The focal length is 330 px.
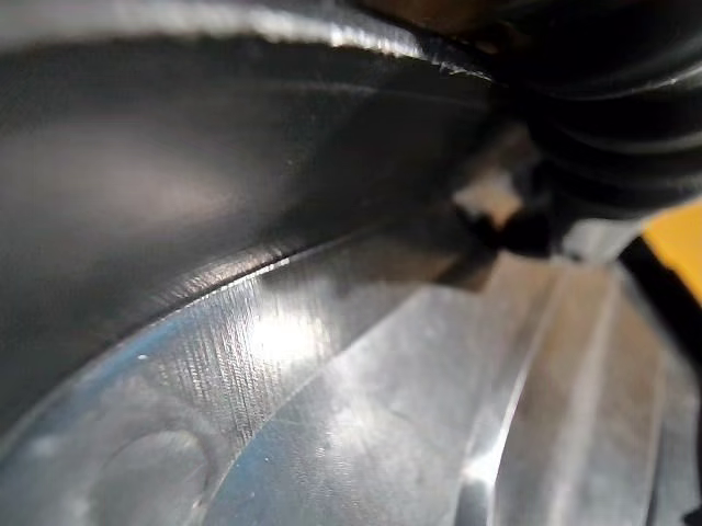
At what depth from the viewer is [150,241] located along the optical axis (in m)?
0.062

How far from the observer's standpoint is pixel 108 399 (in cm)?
7.9

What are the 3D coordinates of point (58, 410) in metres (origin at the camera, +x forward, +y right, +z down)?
(0.066, -0.060, 0.027)

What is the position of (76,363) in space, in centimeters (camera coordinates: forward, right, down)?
(6.4, -5.5, 1.8)

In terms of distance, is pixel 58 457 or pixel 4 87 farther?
pixel 58 457

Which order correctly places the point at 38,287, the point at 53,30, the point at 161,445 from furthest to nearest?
the point at 161,445
the point at 38,287
the point at 53,30

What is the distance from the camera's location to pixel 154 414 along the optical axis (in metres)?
0.076

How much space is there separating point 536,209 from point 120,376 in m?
0.141

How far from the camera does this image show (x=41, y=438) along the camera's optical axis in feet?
0.200

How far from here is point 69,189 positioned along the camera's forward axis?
46 mm

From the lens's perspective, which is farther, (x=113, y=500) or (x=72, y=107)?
(x=113, y=500)

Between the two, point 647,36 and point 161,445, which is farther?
point 161,445

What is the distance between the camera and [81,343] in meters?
0.064

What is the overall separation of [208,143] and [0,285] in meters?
0.038

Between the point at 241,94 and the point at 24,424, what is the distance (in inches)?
2.71

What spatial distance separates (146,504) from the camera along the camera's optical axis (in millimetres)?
92

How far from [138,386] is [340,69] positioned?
0.266 feet

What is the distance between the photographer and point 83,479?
2.99 inches

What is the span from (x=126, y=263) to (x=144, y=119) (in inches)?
1.18

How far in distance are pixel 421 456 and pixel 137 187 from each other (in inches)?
3.75

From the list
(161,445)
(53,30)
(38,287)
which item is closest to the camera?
(53,30)

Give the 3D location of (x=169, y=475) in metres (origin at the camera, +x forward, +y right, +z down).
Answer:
(0.084, -0.048, 0.051)

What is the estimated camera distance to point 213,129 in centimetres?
5.2
